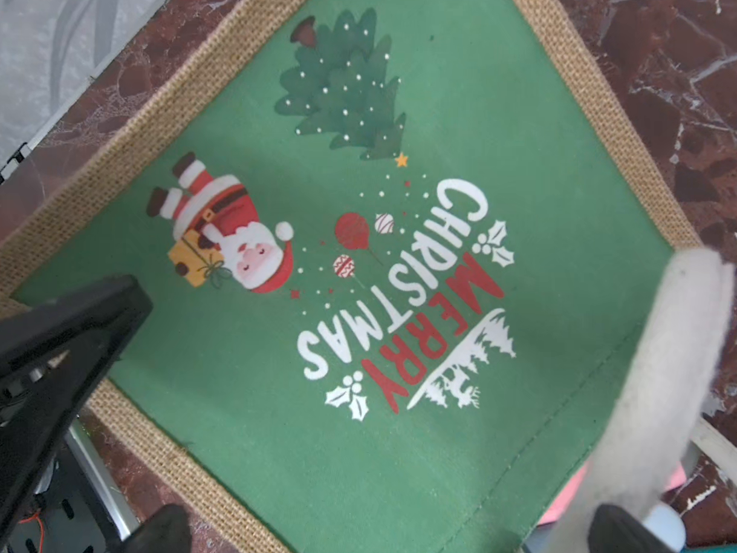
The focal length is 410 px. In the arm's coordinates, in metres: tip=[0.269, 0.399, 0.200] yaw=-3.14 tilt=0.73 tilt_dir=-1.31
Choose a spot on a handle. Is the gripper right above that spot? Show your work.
Handle: pixel (655, 413)
Spot straight below the gripper: (436, 457)
Gap right in the image ≈ 0.066 m
Gap up in the image ≈ 0.023 m
Image right, in the arm's axes = (cos(yaw), sin(yaw)) = (cos(-3.14), sin(-3.14)) = (-1.000, -0.002)
Image up, in the arm's axes = (-sin(yaw), cos(yaw)) = (0.002, -1.000)
Move = gap right · image right + gap up · image up = 0.066 · (-1.000, -0.002) + 0.023 · (0.002, -1.000) = (-0.066, -0.023) m
Target = tip + move = (0.269, 0.399) + (-0.066, -0.023) = (0.203, 0.376) m
Distance to move = √((-0.066)² + (-0.023)²) = 0.070 m
Lined up (within 0.02 m)? 0.070 ≥ 0.02, so no
